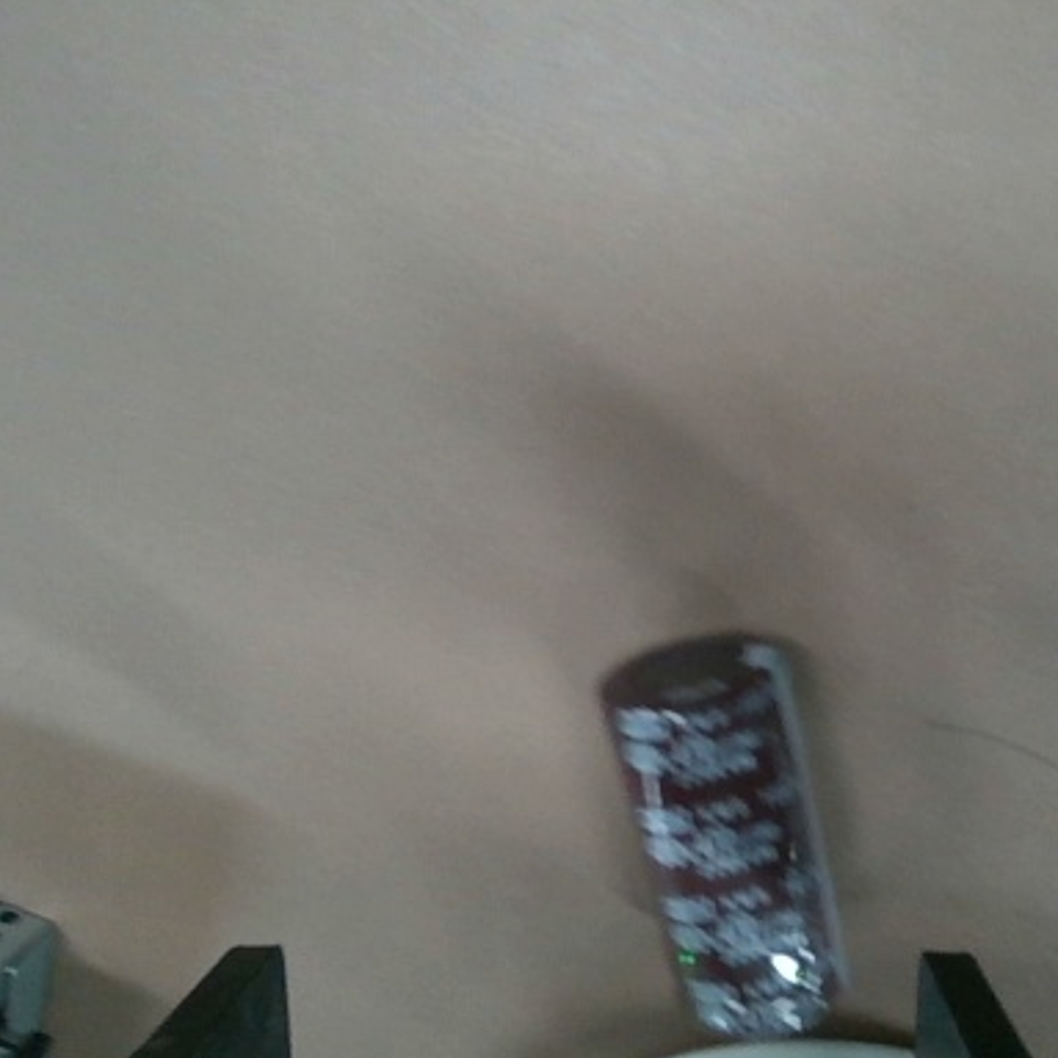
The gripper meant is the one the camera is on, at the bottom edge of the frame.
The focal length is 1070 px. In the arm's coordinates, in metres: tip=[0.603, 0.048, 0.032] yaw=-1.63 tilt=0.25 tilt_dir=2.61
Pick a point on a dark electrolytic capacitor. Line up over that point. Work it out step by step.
Dark electrolytic capacitor: pixel (725, 835)
Spot straight below the gripper: (638, 868)
Offset right in the image ≈ 0.018 m
Offset up in the image ≈ 0.023 m
Image right, in the arm's axes = (cos(yaw), sin(yaw)) = (cos(-1.63), sin(-1.63)) = (-0.059, -0.998)
Image up, in the arm's axes = (-sin(yaw), cos(yaw)) = (0.998, -0.059)
Move = offset right × image right + offset up × image up = 0.018 × (-0.059, -0.998) + 0.023 × (0.998, -0.059) = (0.022, -0.019) m
New position = tip + move = (0.603, 0.048) + (0.022, -0.019) = (0.625, 0.029) m
Distance to move = √(0.022² + (-0.019)²) = 0.029 m
Lined up already (within 0.02 m)? 0.029 ≥ 0.02, so no
